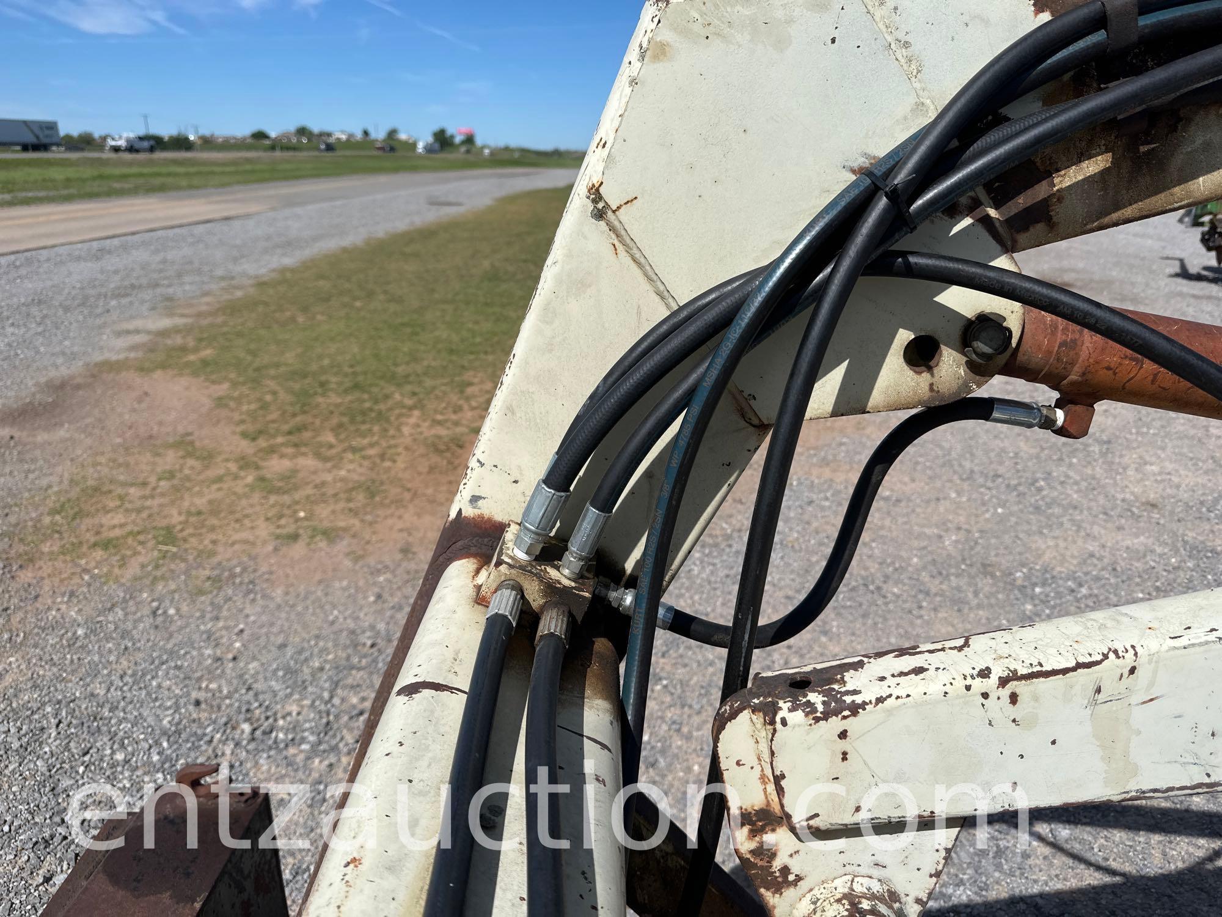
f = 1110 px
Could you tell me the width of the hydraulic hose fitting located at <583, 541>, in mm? Approx. 21 mm
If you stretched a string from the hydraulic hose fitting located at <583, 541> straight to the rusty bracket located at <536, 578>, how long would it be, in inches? Approx. 1.8 in
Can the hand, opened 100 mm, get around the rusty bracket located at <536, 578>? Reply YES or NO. YES
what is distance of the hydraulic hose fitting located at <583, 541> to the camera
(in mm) Approx. 787 mm
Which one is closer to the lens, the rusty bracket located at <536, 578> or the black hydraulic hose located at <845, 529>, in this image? The rusty bracket
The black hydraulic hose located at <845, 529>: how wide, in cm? Approx. 2.0 cm
